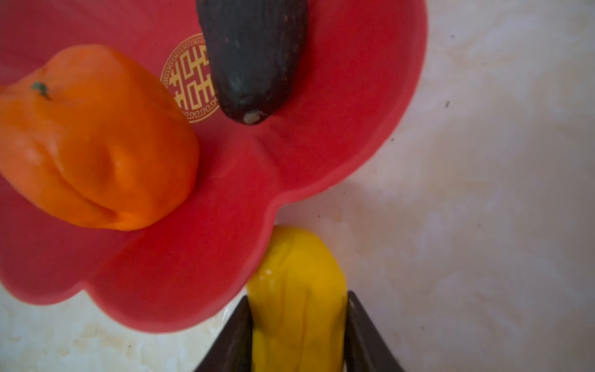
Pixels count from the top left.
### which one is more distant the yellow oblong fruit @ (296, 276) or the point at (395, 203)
The point at (395, 203).

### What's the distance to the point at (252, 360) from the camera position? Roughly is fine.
8 cm.

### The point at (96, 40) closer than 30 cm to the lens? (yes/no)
Yes.

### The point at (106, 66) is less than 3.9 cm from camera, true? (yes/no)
No.

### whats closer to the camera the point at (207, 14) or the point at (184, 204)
The point at (207, 14).

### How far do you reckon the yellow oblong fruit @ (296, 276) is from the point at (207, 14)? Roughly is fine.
10 cm.

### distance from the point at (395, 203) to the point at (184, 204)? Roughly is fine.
11 cm.

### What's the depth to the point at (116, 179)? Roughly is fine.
8 cm.

